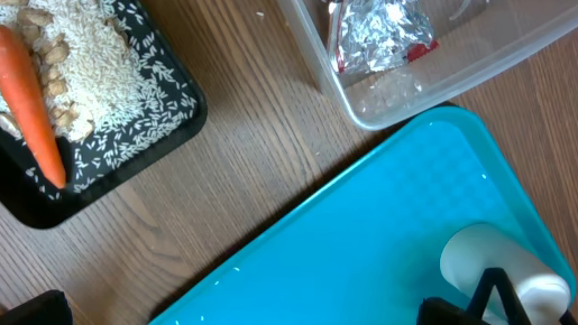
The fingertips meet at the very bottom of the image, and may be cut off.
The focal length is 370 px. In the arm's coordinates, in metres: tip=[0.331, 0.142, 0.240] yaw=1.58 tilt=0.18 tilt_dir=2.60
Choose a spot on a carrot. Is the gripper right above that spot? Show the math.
Carrot: pixel (5, 54)
Where the gripper would land: (219, 137)
Error right in the picture ≈ -0.154 m
Error up in the picture ≈ 0.070 m
Picture right, in the arm's axes = (cos(yaw), sin(yaw)) = (cos(1.58), sin(1.58)) = (-0.009, 1.000)
Picture up, in the arm's axes = (-sin(yaw), cos(yaw)) = (-1.000, -0.009)
Move = error right × picture right + error up × picture up = -0.154 × (-0.009, 1.000) + 0.070 × (-1.000, -0.009) = (-0.069, -0.155) m
Target = tip + move = (0.331, 0.142) + (-0.069, -0.155) = (0.262, -0.013) m
Length of the move = √((-0.069)² + (-0.155)²) = 0.170 m
Lined up (within 0.02 m)? 0.170 ≥ 0.02, so no
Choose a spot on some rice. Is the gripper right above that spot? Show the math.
Rice: pixel (110, 92)
Where the gripper would land: (219, 137)
Error right in the picture ≈ -0.091 m
Error up in the picture ≈ 0.041 m
Picture right, in the arm's axes = (cos(yaw), sin(yaw)) = (cos(1.58), sin(1.58)) = (-0.009, 1.000)
Picture up, in the arm's axes = (-sin(yaw), cos(yaw)) = (-1.000, -0.009)
Move = error right × picture right + error up × picture up = -0.091 × (-0.009, 1.000) + 0.041 × (-1.000, -0.009) = (-0.040, -0.091) m
Target = tip + move = (0.331, 0.142) + (-0.040, -0.091) = (0.291, 0.051) m
Length of the move = √((-0.040)² + (-0.091)²) = 0.099 m
Lined up (within 0.02 m)? 0.099 ≥ 0.02, so no
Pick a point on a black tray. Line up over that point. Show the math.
Black tray: pixel (0, 160)
Where the gripper would land: (219, 137)
Error right in the picture ≈ -0.189 m
Error up in the picture ≈ -0.016 m
Picture right, in the arm's axes = (cos(yaw), sin(yaw)) = (cos(1.58), sin(1.58)) = (-0.009, 1.000)
Picture up, in the arm's axes = (-sin(yaw), cos(yaw)) = (-1.000, -0.009)
Move = error right × picture right + error up × picture up = -0.189 × (-0.009, 1.000) + (-0.016) × (-1.000, -0.009) = (0.018, -0.189) m
Target = tip + move = (0.331, 0.142) + (0.018, -0.189) = (0.349, -0.047) m
Length of the move = √(0.018² + (-0.189)²) = 0.190 m
Already lined up (within 0.02 m)? 0.190 ≥ 0.02, so no
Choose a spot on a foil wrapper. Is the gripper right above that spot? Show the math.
Foil wrapper: pixel (382, 28)
Where the gripper would land: (219, 137)
Error right in the picture ≈ 0.128 m
Error up in the picture ≈ 0.092 m
Picture right, in the arm's axes = (cos(yaw), sin(yaw)) = (cos(1.58), sin(1.58)) = (-0.009, 1.000)
Picture up, in the arm's axes = (-sin(yaw), cos(yaw)) = (-1.000, -0.009)
Move = error right × picture right + error up × picture up = 0.128 × (-0.009, 1.000) + 0.092 × (-1.000, -0.009) = (-0.093, 0.127) m
Target = tip + move = (0.331, 0.142) + (-0.093, 0.127) = (0.238, 0.269) m
Length of the move = √((-0.093)² + 0.127²) = 0.157 m
Lined up (within 0.02 m)? 0.157 ≥ 0.02, so no
